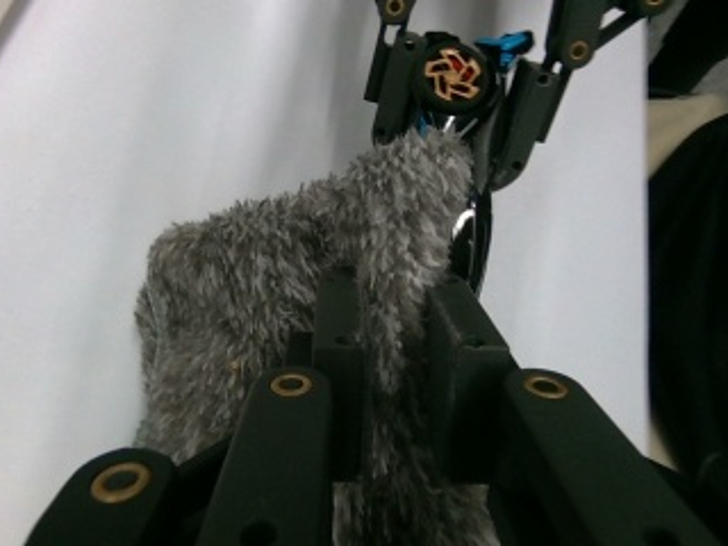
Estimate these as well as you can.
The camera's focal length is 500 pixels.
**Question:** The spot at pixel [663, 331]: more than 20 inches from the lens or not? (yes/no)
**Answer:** No.

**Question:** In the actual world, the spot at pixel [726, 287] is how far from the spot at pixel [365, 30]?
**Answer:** 9.4 inches.

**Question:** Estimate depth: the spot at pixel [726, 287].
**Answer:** 11.0 inches.

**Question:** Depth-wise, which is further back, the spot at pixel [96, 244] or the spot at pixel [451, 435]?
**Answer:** The spot at pixel [96, 244].

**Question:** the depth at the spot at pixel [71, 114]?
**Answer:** 7.9 inches.

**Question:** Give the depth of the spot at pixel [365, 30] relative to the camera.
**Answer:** 8.7 inches.

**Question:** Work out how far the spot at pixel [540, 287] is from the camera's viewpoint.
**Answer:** 8.0 inches.

